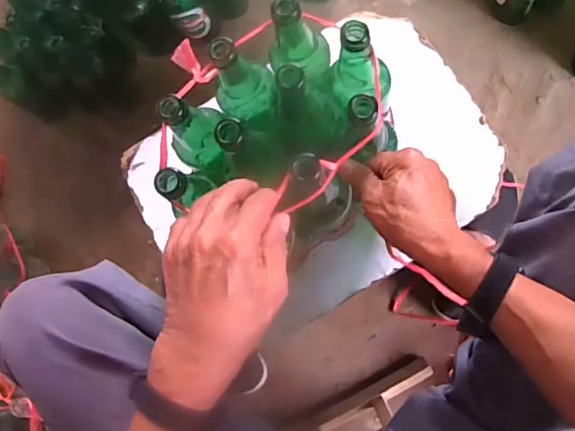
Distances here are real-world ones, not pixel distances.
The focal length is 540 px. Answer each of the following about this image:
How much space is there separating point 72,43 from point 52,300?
0.53m

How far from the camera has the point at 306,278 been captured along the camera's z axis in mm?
671

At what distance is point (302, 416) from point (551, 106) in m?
0.67

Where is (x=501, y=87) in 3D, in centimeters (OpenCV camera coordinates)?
(37.1, -21.4, 85.9)

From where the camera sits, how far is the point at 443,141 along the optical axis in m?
0.66

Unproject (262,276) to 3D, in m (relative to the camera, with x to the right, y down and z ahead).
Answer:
(-0.017, 0.042, 0.369)

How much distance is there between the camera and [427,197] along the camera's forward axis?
17.10 inches

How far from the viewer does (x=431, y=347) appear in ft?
2.66

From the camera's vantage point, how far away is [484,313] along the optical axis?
1.267 feet

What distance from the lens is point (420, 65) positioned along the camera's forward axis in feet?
2.24

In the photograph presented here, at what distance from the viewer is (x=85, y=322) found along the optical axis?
444 mm

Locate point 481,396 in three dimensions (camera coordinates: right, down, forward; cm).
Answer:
(17.4, 16.9, 44.8)

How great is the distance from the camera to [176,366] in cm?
35.2

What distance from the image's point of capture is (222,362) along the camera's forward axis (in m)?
0.35
